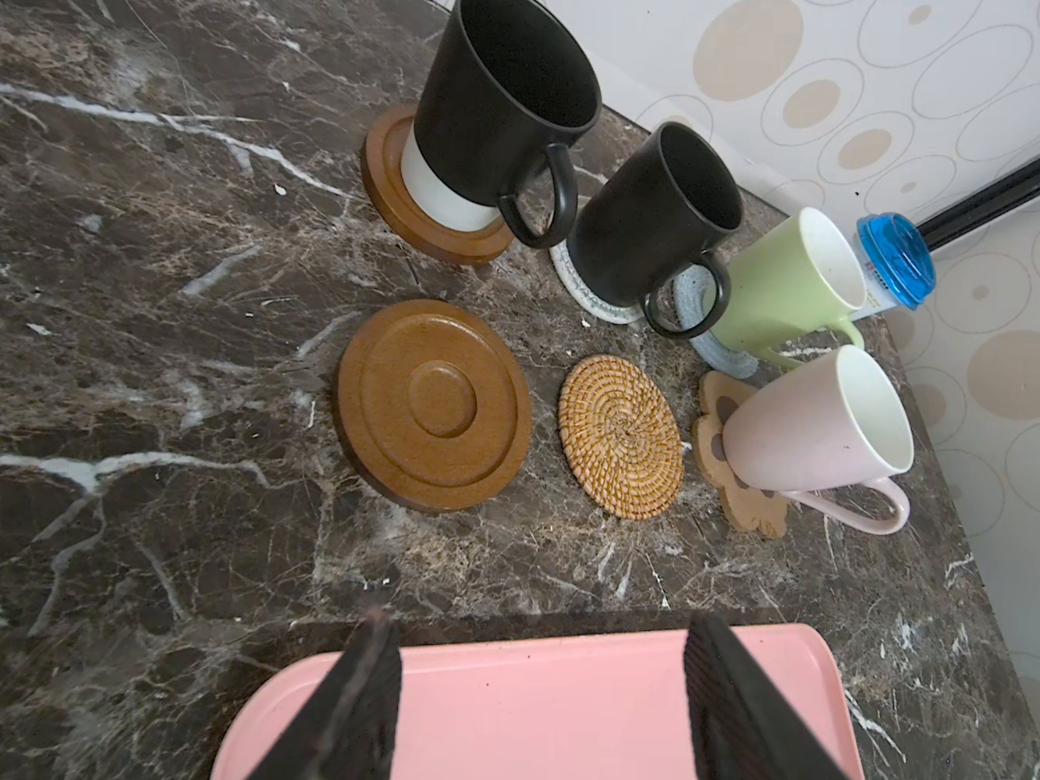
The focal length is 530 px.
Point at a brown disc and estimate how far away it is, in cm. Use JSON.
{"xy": [431, 386], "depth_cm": 28.3}
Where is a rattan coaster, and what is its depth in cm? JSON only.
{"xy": [619, 432], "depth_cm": 34.9}
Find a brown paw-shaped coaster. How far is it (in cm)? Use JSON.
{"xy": [754, 510], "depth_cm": 39.6}
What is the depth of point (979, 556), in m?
0.65
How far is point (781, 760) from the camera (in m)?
0.06
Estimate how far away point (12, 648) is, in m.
0.17
